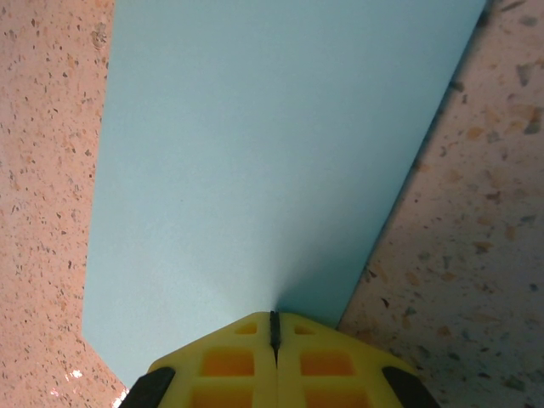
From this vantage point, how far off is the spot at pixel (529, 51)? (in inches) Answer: 2.3 inches
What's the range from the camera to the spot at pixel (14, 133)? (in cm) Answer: 14.8 centimeters
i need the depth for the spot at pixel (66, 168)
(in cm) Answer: 13.3 centimeters
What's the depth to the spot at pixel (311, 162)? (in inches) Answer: 3.2 inches
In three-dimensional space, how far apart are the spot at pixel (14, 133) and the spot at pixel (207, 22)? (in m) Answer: 0.117 meters
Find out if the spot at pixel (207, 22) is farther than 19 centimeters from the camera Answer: No
